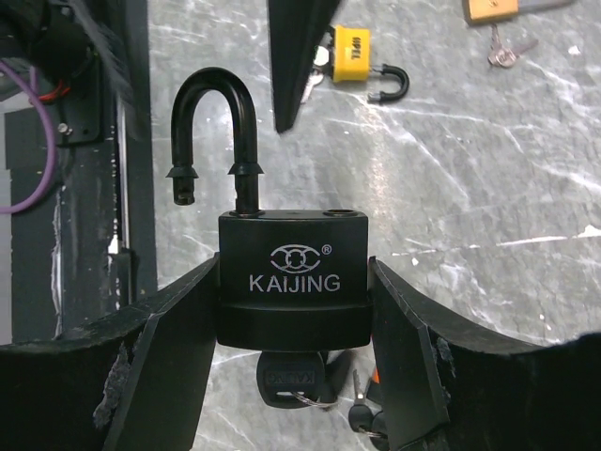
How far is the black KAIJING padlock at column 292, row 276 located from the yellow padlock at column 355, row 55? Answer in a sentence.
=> A straight line from the black KAIJING padlock at column 292, row 276 to the yellow padlock at column 355, row 55 would be 28.9 centimetres long.
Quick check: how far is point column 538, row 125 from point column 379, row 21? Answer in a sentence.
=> The real-world distance between point column 538, row 125 and point column 379, row 21 is approximately 18.8 centimetres.
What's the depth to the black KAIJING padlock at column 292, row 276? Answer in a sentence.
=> Seen from the camera, the black KAIJING padlock at column 292, row 276 lies at a depth of 12.6 centimetres.
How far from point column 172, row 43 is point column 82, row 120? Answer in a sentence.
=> A straight line from point column 82, row 120 to point column 172, row 43 would be 12.8 centimetres long.
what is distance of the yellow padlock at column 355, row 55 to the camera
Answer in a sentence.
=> The yellow padlock at column 355, row 55 lies at roughly 34.9 centimetres from the camera.
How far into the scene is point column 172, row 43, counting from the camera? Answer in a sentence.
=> From the lens, point column 172, row 43 is about 40.2 centimetres away.
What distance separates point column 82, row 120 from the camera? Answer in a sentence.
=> Point column 82, row 120 lies at roughly 39.1 centimetres from the camera.
